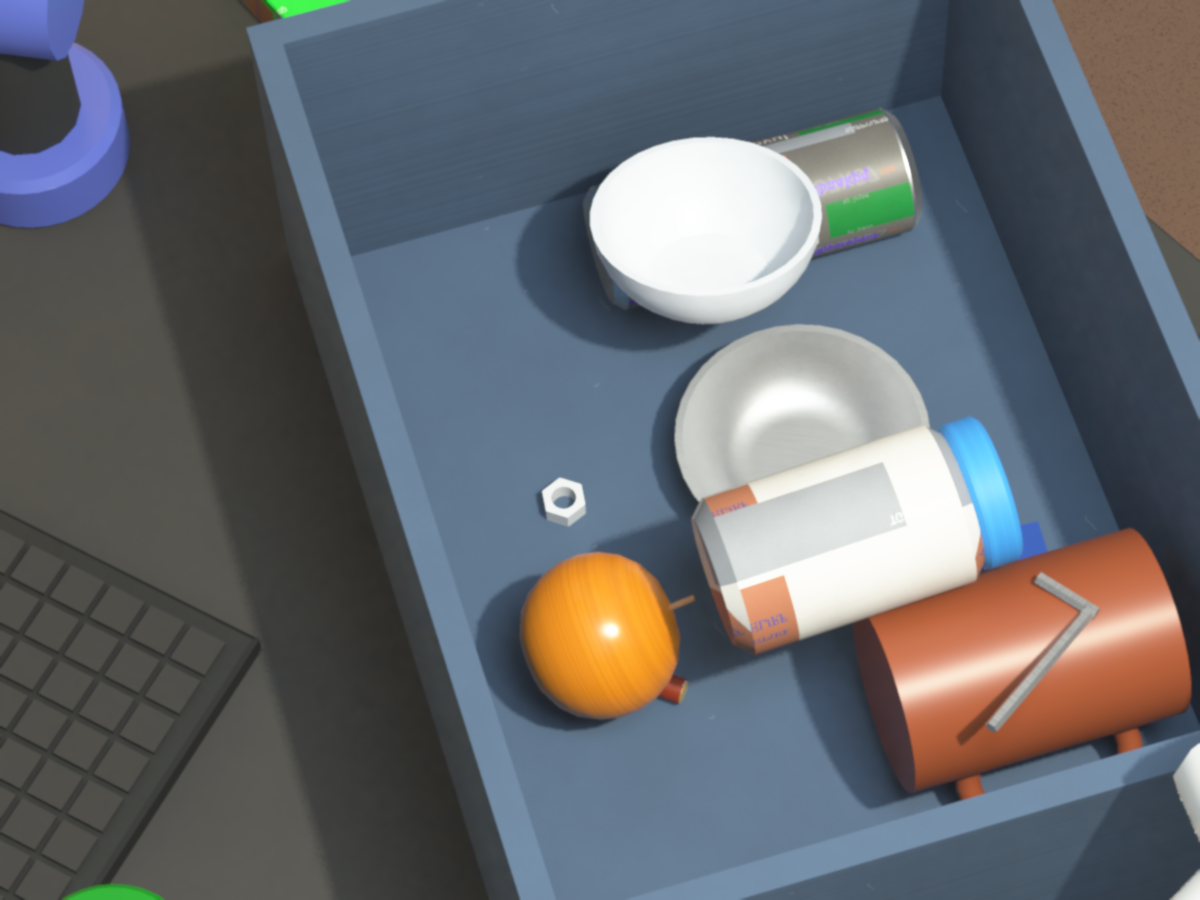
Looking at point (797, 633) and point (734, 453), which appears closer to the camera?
point (797, 633)

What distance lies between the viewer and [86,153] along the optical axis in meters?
1.669

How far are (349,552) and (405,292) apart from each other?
0.122 metres

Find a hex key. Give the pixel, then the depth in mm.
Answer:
(1052, 651), 1472 mm

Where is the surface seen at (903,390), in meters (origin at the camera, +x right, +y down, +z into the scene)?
(0.123, -0.024, 1.612)

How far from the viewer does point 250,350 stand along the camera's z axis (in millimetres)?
1662

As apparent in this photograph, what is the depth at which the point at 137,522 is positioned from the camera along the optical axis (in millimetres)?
1626

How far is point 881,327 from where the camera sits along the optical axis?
1656 millimetres

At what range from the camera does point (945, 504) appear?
146.3cm

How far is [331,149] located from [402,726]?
0.235m

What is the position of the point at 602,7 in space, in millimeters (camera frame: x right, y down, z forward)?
(1, -176, 1573)

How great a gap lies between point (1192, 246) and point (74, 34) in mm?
1248

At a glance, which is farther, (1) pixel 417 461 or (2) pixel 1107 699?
(1) pixel 417 461

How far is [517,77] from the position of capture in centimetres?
159.8

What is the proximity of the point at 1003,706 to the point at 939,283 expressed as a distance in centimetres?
26.6

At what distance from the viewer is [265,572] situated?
1.613 m

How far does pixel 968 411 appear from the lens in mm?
1636

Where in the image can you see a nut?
[560,491]
